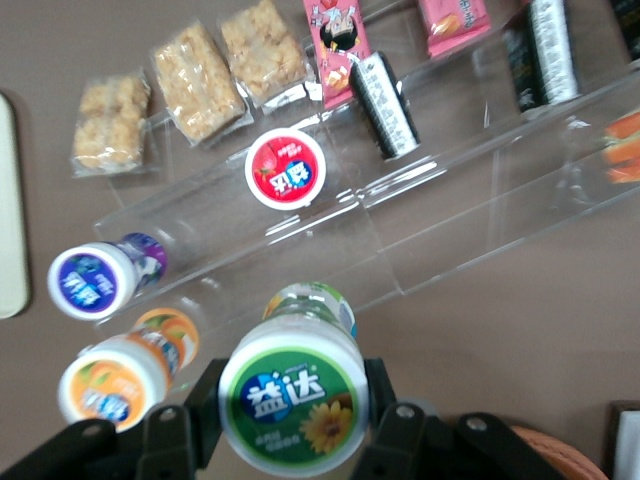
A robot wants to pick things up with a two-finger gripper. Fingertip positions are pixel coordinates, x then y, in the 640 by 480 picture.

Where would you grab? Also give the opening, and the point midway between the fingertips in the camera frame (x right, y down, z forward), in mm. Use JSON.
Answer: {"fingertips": [[278, 219], [302, 120]], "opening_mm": 76, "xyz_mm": [-26, -52, 289]}

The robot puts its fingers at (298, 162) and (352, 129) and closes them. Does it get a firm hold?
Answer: No

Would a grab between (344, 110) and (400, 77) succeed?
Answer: Yes

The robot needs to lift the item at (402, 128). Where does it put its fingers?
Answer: [[351, 129], [411, 96]]

